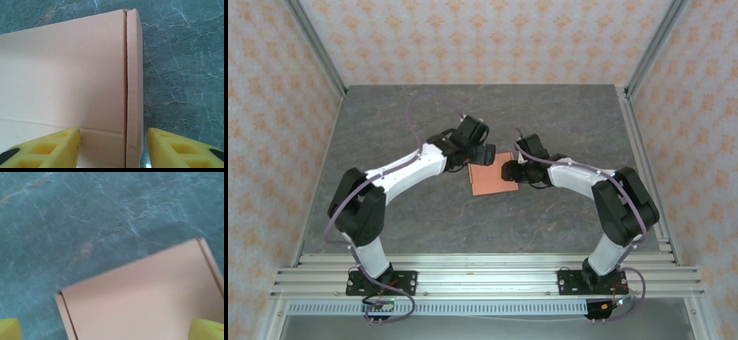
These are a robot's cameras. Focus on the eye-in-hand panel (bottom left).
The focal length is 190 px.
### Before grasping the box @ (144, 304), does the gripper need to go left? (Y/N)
N.

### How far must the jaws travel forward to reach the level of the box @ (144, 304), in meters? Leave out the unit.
0.068

